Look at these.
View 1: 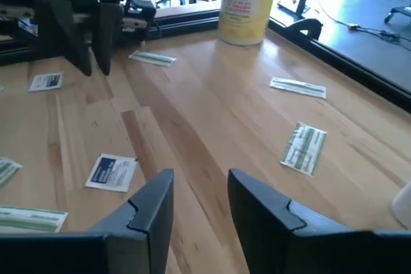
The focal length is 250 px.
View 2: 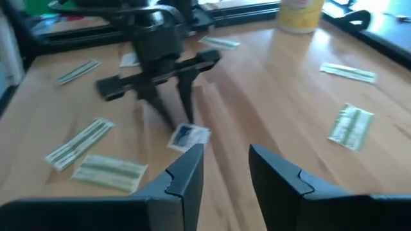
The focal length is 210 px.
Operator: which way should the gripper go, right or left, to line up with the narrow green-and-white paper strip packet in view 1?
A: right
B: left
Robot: A
